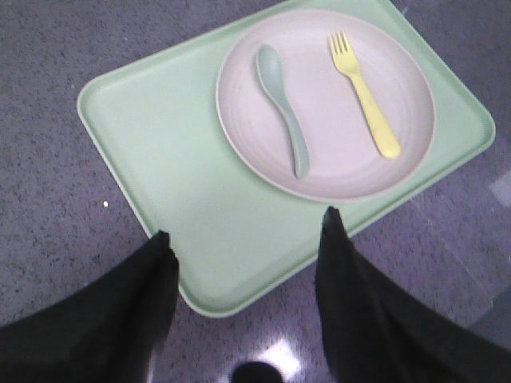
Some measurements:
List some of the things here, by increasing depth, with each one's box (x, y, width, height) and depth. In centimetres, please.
1. light green tray: [77, 0, 417, 318]; 38.9 cm
2. pink plate: [216, 10, 219, 192]; 39.8 cm
3. light blue spoon: [256, 45, 54, 134]; 42.1 cm
4. yellow fork: [330, 32, 71, 127]; 44.4 cm

